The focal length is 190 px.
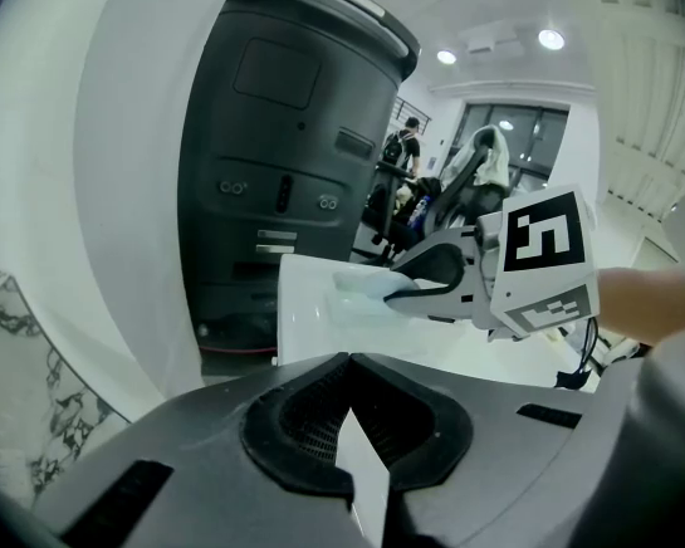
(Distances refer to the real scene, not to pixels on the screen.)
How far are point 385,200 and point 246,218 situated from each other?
30.75 inches

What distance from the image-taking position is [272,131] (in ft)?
1.03

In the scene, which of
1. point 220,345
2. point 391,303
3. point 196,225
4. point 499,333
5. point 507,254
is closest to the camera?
point 507,254

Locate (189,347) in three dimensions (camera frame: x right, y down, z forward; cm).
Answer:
(-39.7, 19.7, 40.8)

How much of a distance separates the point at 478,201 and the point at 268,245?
1.39 meters

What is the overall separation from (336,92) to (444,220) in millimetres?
947

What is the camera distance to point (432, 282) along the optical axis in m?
0.23

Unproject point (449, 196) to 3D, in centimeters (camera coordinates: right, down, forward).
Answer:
(56.6, -40.3, 88.0)

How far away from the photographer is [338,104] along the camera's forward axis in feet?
1.08

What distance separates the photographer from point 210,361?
52.8cm

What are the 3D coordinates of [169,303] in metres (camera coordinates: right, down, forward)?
(-0.322, 0.060, 0.285)

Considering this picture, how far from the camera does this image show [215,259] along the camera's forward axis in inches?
16.27

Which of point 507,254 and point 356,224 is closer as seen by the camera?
point 507,254

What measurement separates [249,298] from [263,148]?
39.7 cm

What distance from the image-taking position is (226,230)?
1.274ft

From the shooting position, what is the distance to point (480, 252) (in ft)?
0.47

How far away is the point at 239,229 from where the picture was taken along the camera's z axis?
400mm

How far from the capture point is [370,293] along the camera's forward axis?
21.5 centimetres

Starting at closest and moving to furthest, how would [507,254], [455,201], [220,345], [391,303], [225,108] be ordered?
[507,254]
[391,303]
[225,108]
[220,345]
[455,201]

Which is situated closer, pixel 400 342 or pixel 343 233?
pixel 400 342

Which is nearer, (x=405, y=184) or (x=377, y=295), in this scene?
(x=377, y=295)

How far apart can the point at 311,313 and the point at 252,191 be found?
31.5 centimetres

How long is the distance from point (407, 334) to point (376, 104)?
1.709ft
